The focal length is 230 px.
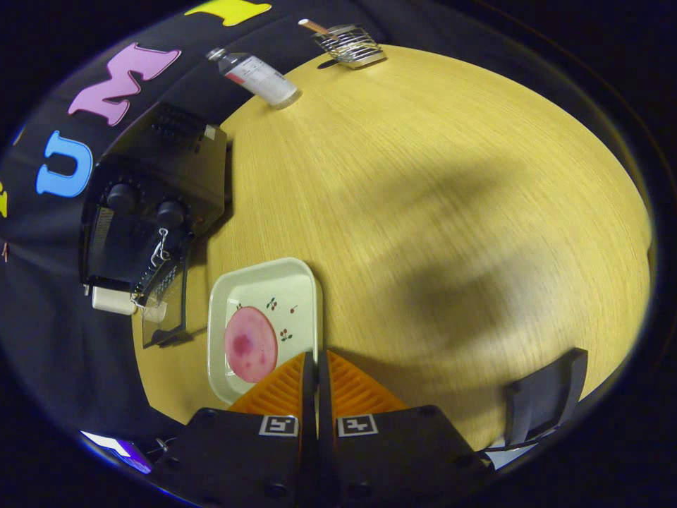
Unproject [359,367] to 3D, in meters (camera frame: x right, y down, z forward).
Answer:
(0.017, 0.092, 0.146)

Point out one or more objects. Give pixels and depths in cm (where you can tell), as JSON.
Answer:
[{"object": "black toaster oven", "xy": [151, 212], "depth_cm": 20.3}, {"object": "white square plate", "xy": [295, 292], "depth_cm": 18.6}, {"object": "wire rack", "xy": [350, 43]}, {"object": "white handle", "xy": [113, 301]}, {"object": "wooden table", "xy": [422, 212], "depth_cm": 15.6}, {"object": "white label", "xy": [257, 74]}]

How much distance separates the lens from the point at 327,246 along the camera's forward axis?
19.0cm

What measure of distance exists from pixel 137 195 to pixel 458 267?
306mm

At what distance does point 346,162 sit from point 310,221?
0.247ft

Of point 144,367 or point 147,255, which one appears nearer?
point 147,255

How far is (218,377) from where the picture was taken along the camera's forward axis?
0.184 m

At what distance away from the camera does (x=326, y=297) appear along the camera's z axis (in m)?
0.176

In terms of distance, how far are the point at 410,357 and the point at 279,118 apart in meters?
0.405

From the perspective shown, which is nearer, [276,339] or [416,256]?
[416,256]

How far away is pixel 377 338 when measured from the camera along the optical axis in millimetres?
146

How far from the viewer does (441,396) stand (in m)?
0.110

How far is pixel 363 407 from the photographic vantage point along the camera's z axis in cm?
7.9

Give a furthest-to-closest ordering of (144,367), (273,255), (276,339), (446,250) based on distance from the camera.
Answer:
(144,367) → (273,255) → (276,339) → (446,250)

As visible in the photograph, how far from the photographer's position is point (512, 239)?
11.8 centimetres

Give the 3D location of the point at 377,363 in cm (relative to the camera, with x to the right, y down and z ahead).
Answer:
(2.8, 8.5, 14.0)

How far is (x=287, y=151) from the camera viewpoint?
263 millimetres

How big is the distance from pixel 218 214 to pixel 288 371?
9.44 inches
